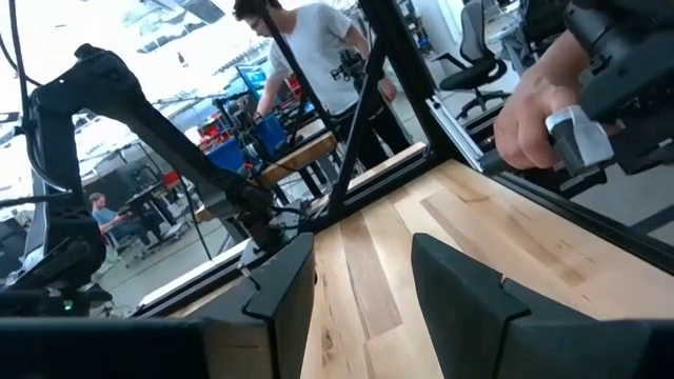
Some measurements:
Between point (427, 74) and point (452, 277), the one more in the foreground is point (452, 277).
Point (187, 303) has a depth from the camera of 25.8 inches.
Of point (241, 180) and point (73, 210), the one nearer the lens is point (73, 210).
The range from the camera to point (435, 235) is 16.7 inches.
Relative to the camera, point (439, 288) sits at a depth of 3.3 inches.
